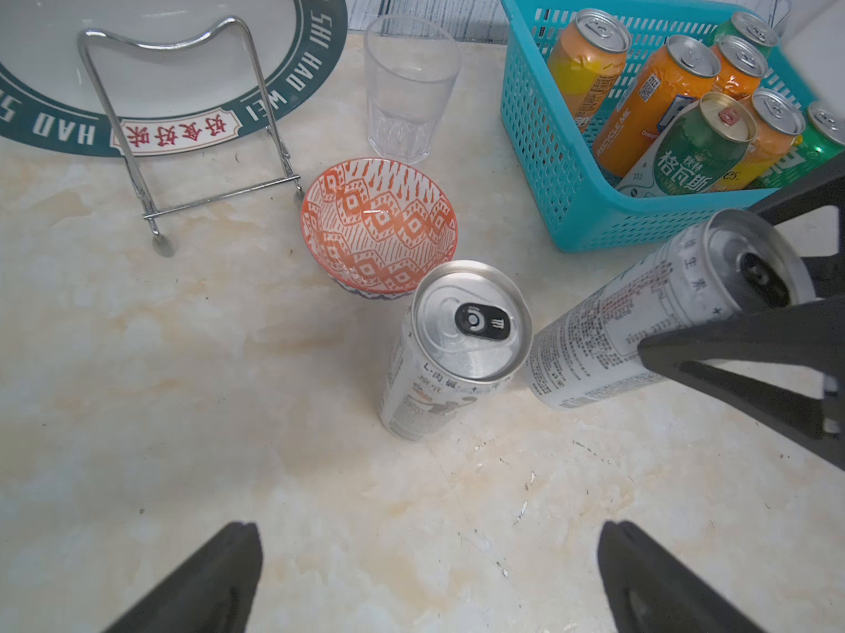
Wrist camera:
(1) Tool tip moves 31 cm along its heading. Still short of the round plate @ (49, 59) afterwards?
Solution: No.
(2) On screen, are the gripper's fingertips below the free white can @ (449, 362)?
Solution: Yes.
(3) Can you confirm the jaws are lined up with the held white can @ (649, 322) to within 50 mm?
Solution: No.
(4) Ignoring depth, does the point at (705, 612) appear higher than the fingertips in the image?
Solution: No.
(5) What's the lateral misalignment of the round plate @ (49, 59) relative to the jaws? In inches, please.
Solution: Left by 7.2 in.
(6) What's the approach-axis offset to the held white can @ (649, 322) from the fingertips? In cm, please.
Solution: ~8.0 cm.
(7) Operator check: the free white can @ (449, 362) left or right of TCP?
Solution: Right.
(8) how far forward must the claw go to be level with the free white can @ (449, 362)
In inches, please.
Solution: ~2.4 in.
